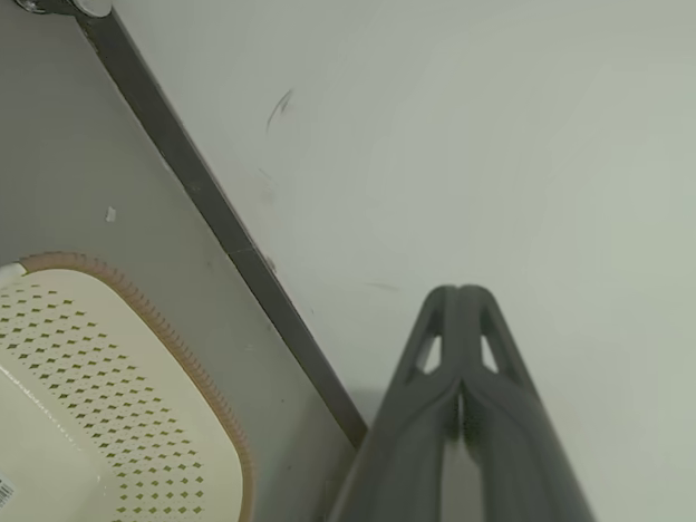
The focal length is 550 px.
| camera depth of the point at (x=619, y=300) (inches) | 25.1 |
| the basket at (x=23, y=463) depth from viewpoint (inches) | 19.7 |
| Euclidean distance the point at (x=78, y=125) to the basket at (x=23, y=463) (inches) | 12.6 |
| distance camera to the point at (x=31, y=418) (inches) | 20.1 |
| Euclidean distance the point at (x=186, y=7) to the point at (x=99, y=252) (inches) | 10.3 |
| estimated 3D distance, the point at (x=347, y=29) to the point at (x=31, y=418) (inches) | 17.3 |
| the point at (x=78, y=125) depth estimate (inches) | 23.9 |
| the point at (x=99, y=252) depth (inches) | 23.9 |
